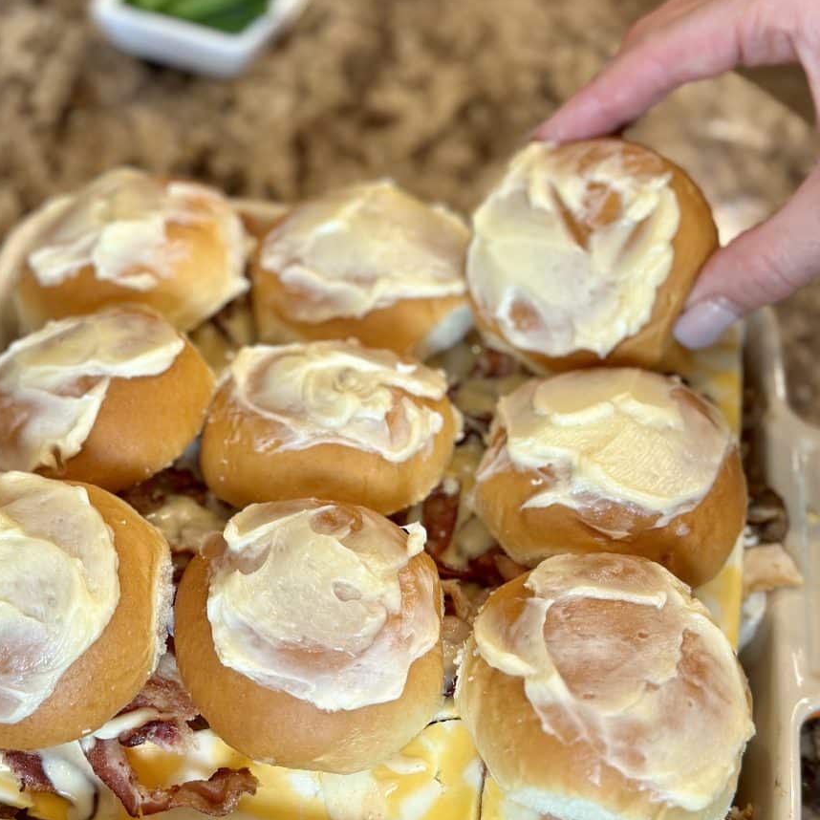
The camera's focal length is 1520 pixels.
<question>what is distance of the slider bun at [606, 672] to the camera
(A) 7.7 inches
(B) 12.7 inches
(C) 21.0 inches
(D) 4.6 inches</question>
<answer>B</answer>
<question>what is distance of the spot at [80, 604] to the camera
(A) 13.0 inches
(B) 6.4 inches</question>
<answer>A</answer>
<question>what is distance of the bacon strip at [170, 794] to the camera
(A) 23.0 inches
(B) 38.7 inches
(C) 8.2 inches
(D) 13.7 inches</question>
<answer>D</answer>
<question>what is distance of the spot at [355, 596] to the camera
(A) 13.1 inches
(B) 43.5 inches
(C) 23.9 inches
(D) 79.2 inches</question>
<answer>A</answer>
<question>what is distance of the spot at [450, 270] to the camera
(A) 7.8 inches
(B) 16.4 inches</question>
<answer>B</answer>
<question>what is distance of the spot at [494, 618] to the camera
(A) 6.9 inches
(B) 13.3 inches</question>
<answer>B</answer>
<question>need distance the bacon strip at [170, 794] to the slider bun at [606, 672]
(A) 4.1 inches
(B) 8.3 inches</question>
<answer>A</answer>
